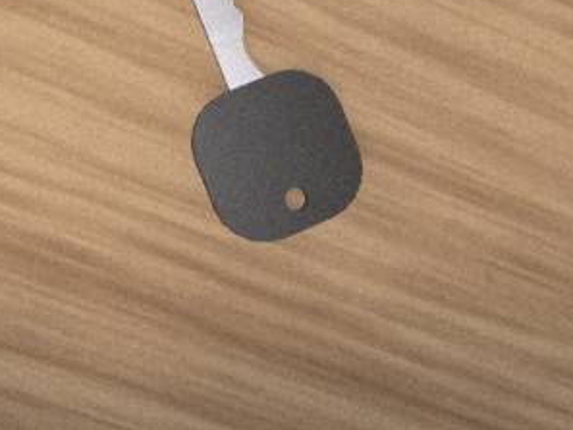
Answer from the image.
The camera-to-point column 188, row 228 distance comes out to 19.5 cm.
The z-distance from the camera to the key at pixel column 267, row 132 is 19.4 cm.
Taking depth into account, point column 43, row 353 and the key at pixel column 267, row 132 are 5.1 cm apart.
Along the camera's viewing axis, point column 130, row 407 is 19.4 cm out.
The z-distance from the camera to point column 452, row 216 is 20.5 cm.
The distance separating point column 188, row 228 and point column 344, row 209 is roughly 2.6 cm.
